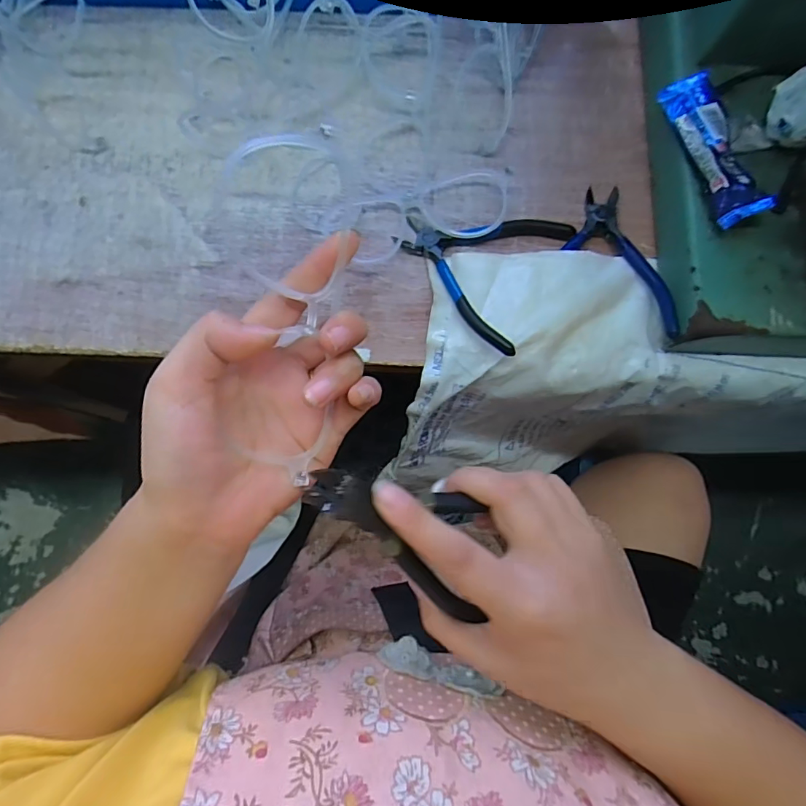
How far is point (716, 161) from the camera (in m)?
0.30
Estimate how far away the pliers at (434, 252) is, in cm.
33.9
